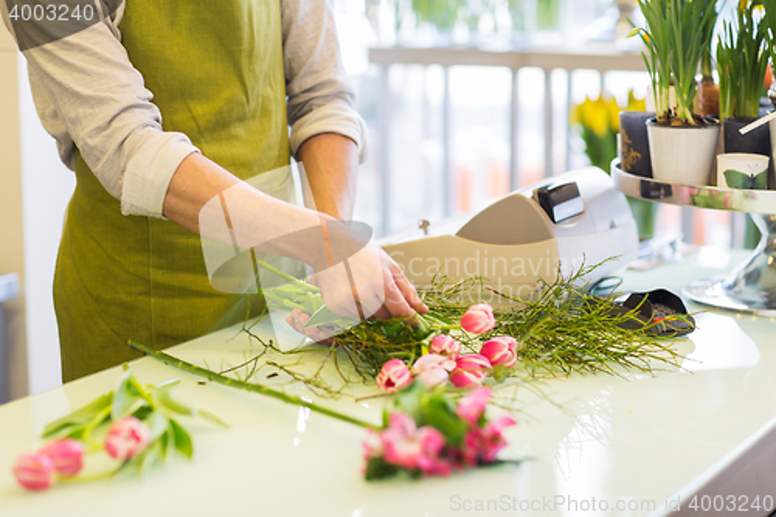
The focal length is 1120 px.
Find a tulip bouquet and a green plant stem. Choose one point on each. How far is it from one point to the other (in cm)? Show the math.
Tulip bouquet: pixel (492, 337), depth ≈ 158.1 cm
Green plant stem: pixel (241, 384), depth ≈ 140.0 cm
Difference across the image ≈ 33.6 cm
Depth difference = 158.1 − 140.0 = 18.1 cm
Total distance = √(difference across the image² + depth difference²) = √(33.6² + 18.1²) = 38.2 cm
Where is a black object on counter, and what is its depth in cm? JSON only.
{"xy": [660, 312], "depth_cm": 165.6}
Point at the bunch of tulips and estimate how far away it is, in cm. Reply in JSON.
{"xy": [435, 435], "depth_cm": 119.3}
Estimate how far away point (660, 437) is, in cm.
135.1
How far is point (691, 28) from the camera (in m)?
1.724
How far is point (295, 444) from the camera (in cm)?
133.4
